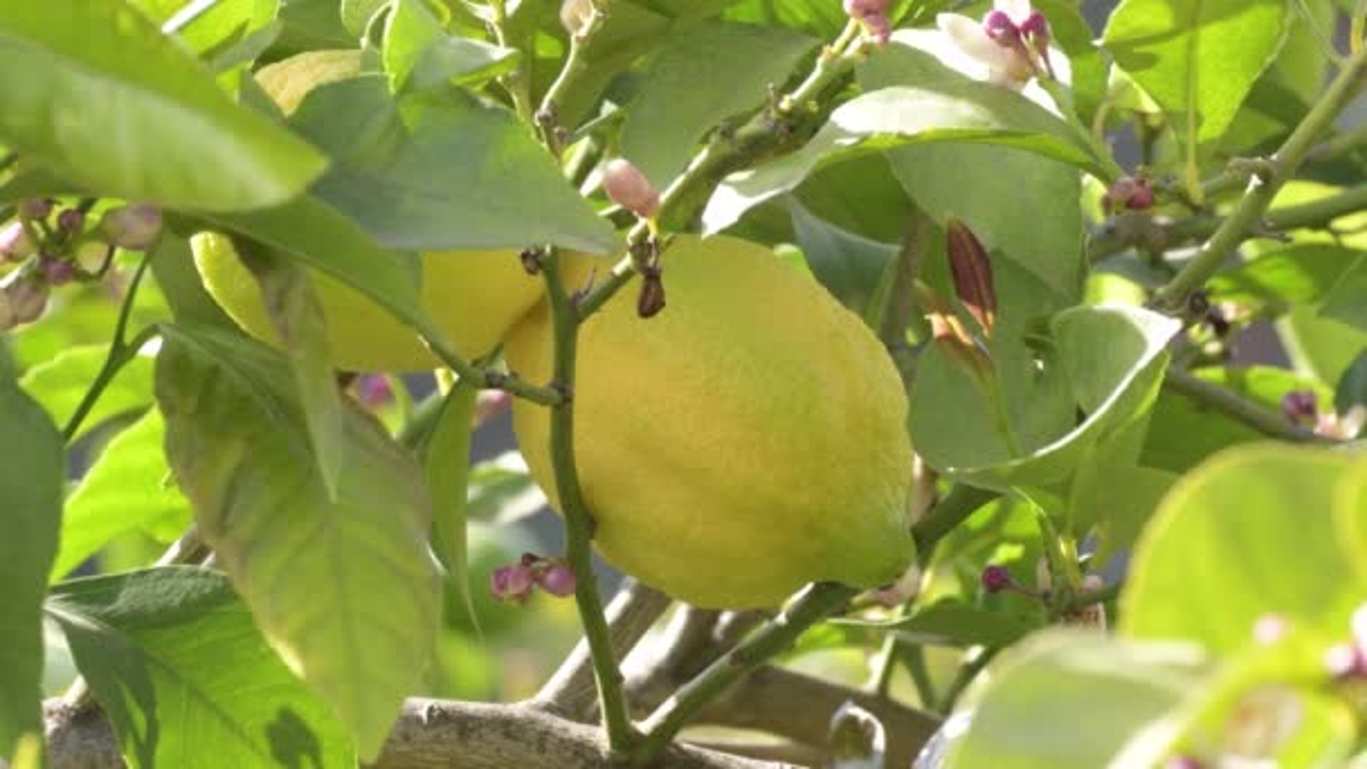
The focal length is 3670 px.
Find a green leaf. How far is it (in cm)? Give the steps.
Location: (306, 538)
Opposite edges: (180, 336), (410, 691)
Apparent size = √((410 − 180)² + (691 − 336)²) = 423 px
Physical size ≈ 7.1 cm
Distance = focal length × physical size ÷ apparent size = 3670 × 7.1 ÷ 423 = 61.6 cm
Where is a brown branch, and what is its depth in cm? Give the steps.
Location: (581, 664)
Opposite edges: (554, 711), (653, 587)
Apparent size = √((653 − 554)² + (711 − 587)²) = 159 px
Physical size ≈ 3.6 cm
Distance = focal length × physical size ÷ apparent size = 3670 × 3.6 ÷ 159 = 83.1 cm
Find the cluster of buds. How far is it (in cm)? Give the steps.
Location: (531, 578)
Opposite edges: (489, 585), (572, 574)
Apparent size = √((572 − 489)² + (585 − 574)²) = 84 px
Physical size ≈ 1.6 cm
Distance = focal length × physical size ÷ apparent size = 3670 × 1.6 ÷ 84 = 69.9 cm
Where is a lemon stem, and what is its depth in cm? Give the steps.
Location: (578, 516)
Opposite edges: (547, 255), (614, 754)
Apparent size = √((614 − 547)² + (754 − 255)²) = 503 px
Physical size ≈ 9.2 cm
Distance = focal length × physical size ÷ apparent size = 3670 × 9.2 ÷ 503 = 67.1 cm
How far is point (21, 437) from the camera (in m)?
0.588
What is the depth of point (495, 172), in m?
0.588
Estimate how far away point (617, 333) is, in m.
0.668
